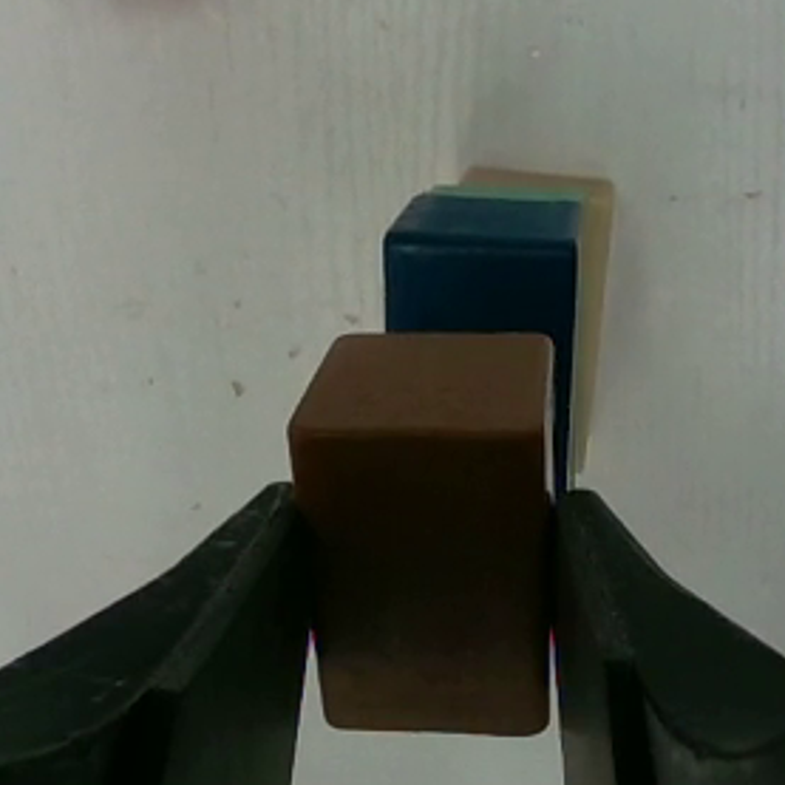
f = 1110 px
Input: How wide do my fingers need to spread to hold the brown block @ (x=418, y=432)? (Unit: mm) No need to be exact. Leave out the unit.
Output: 28
Input: Give me the range from the camera to the blue block @ (x=474, y=262). (Unit: mm) No need to be exact. Leave out the unit.
Output: 166
Input: In the real world, how long is the brown block @ (x=418, y=432)? (Unit: mm) No need to be exact. Leave out the unit.
Output: 51
Input: Give an estimate of the distance between the blue block @ (x=474, y=262) and the brown block @ (x=418, y=432). (Unit: mm) No need to be exact. Leave out the unit.
Output: 48
Input: Range to the brown block @ (x=418, y=432)? (Unit: mm) No need to be exact. Leave out the unit.
Output: 125
